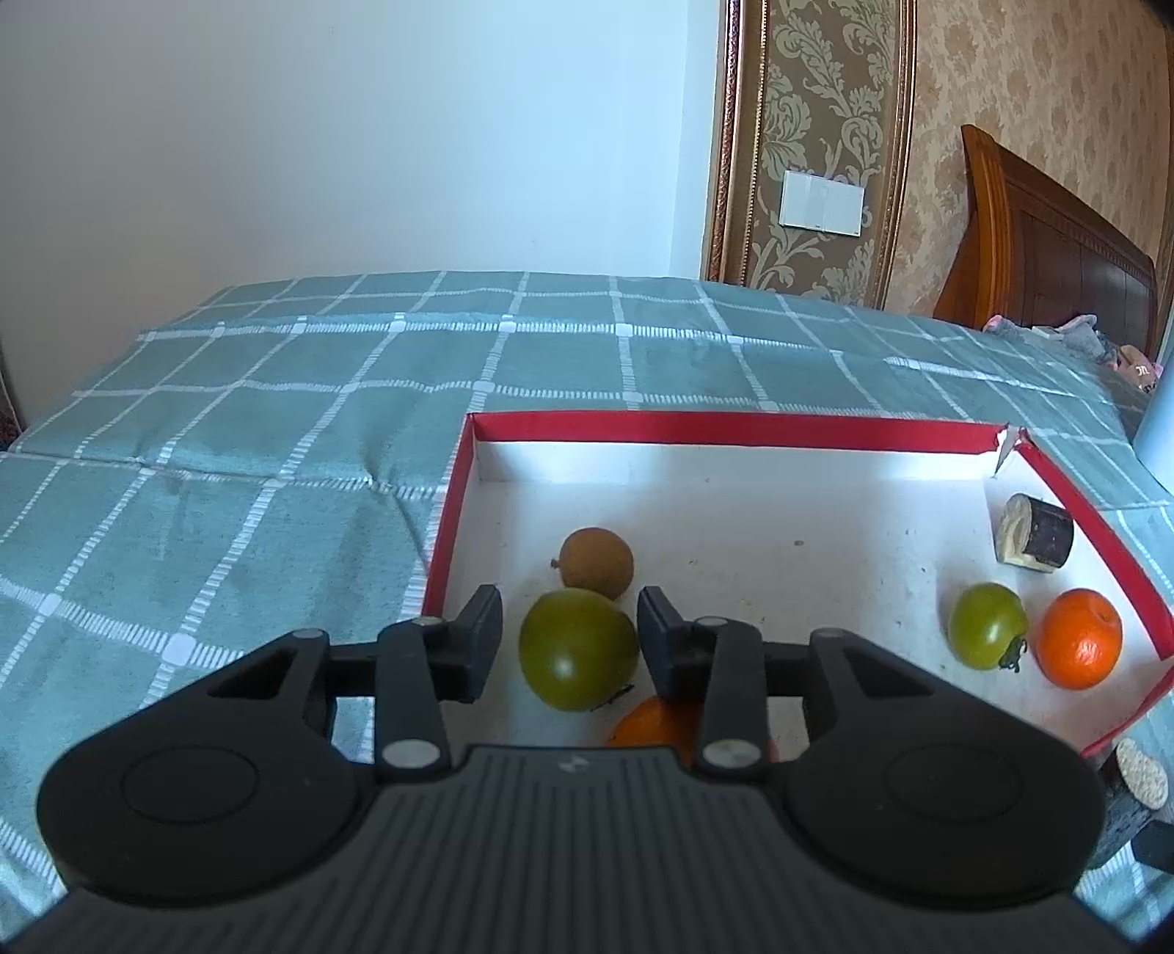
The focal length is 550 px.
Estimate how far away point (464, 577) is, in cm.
19.2
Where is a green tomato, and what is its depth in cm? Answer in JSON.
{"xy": [577, 643], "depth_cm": 13.7}
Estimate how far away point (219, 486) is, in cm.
23.6
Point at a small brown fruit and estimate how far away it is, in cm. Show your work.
Position in the image: (593, 561)
Edges: (560, 550), (633, 571)
Size in the image = sqrt((633 - 560)^2 + (571 - 550)^2) = 76 px
Real size: about 2.7 cm
Depth = focal length * real size / size in the image = 550 * 2.7 / 76 = 19.5 cm
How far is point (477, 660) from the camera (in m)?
0.101
